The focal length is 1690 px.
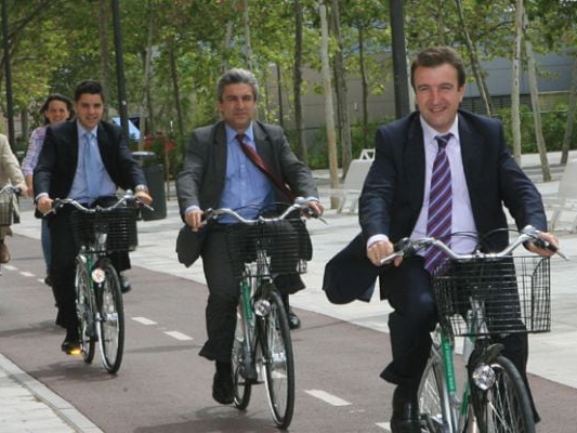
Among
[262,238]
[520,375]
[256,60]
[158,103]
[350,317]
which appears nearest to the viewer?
[520,375]

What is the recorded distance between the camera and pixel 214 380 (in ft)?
28.3

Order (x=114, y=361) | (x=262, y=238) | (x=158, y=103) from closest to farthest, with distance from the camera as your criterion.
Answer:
(x=262, y=238) → (x=114, y=361) → (x=158, y=103)

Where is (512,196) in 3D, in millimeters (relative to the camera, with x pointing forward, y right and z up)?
(5805, 765, 68)

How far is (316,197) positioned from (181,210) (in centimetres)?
66

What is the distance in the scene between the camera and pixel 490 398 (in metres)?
5.16

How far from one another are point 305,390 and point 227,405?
63 cm

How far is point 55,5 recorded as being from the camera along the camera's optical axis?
49.0m

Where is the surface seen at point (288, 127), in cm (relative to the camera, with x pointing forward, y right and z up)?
(7665, 0, 404)

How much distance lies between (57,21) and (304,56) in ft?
27.3

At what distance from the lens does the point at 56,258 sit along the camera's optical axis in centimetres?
1099

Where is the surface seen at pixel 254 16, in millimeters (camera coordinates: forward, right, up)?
(45273, -897, 5339)

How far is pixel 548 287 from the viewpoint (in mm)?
5039

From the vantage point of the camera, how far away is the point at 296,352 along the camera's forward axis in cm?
1095

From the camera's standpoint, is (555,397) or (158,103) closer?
(555,397)

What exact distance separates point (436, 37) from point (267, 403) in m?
38.2

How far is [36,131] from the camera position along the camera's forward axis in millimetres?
13300

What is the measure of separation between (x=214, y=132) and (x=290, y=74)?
5625 cm

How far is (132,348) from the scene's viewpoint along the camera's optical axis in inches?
461

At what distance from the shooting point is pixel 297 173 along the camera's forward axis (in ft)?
28.1

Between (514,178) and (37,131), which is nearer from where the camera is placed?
(514,178)

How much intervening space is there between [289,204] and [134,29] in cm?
3813
